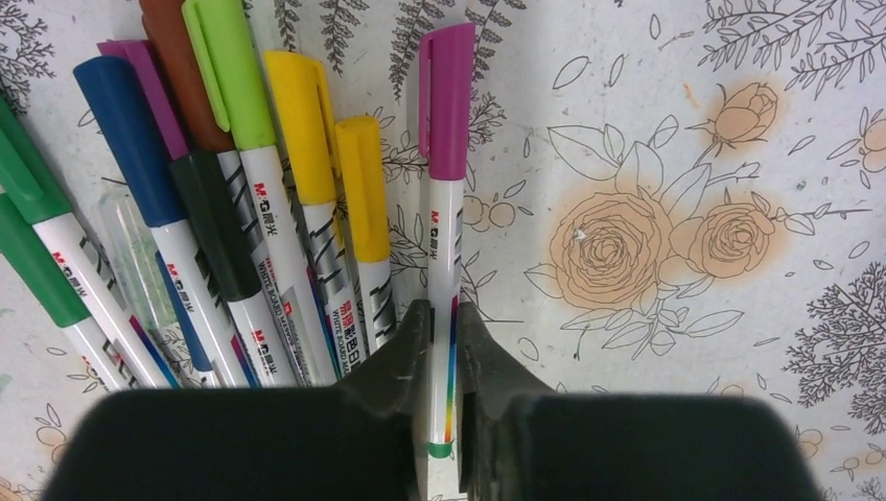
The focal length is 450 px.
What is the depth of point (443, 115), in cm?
12.2
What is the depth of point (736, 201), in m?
0.14
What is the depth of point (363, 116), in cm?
13.0
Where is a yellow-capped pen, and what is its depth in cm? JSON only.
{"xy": [297, 75], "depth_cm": 11.9}
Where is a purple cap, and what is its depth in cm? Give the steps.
Pixel: (447, 44)
Endpoints: (440, 180), (447, 27)
Apparent size = √((447 − 440)² + (180 − 27)²) = 153 px
Actual size ≈ 3.9 cm
Distance = focal length × actual size / apparent size = 450 × 3.9 / 153 = 11.5 cm
